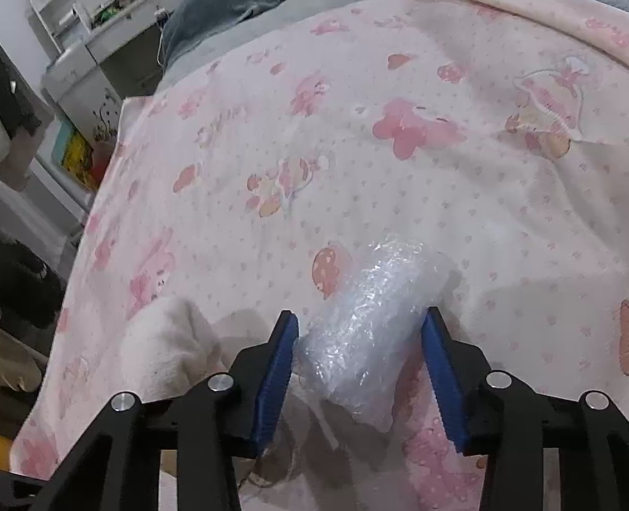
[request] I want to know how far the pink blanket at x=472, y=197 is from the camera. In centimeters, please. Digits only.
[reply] 15
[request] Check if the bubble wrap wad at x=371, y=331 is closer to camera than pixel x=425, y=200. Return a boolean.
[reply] True
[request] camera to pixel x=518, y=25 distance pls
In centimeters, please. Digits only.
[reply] 15
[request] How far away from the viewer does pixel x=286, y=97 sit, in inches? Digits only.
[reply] 11
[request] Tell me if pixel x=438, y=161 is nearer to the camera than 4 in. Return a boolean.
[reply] False
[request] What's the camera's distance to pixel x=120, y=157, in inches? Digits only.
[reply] 16
